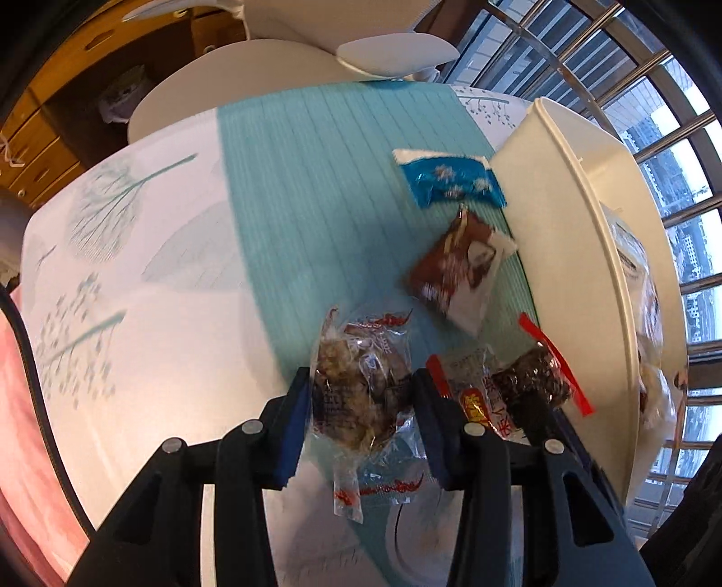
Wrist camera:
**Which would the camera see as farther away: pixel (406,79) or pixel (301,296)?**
My answer is pixel (406,79).

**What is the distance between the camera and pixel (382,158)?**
I'd say 18.0 cm.

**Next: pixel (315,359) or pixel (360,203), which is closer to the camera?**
Pixel (315,359) is nearer the lens.

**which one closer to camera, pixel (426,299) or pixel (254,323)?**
Pixel (254,323) sits closer.

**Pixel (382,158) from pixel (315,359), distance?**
approx 14.8 cm

